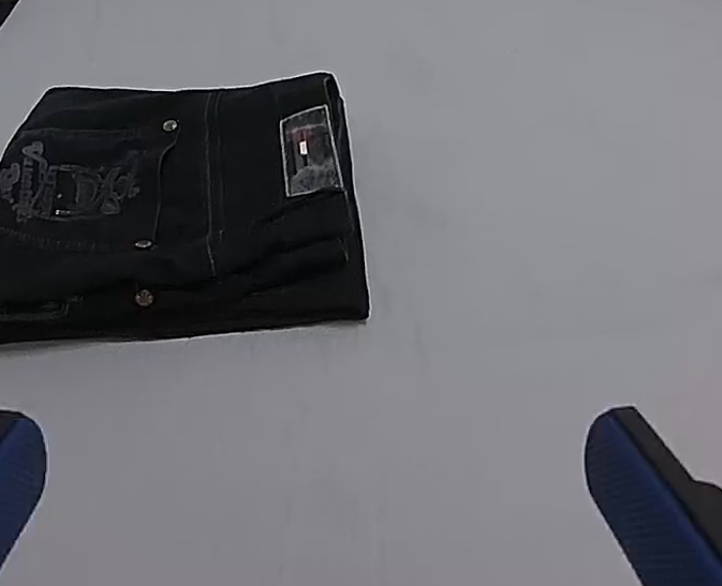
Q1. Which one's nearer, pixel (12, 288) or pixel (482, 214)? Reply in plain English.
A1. Pixel (12, 288) is in front.

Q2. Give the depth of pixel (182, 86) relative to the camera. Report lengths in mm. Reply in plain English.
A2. Roughly 557 mm from the viewpoint.

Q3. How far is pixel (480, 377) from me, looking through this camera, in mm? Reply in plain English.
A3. Looks like 342 mm.

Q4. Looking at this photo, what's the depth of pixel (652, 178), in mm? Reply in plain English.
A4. It's 470 mm away.

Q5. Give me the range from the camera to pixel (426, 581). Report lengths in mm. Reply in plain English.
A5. 265 mm.

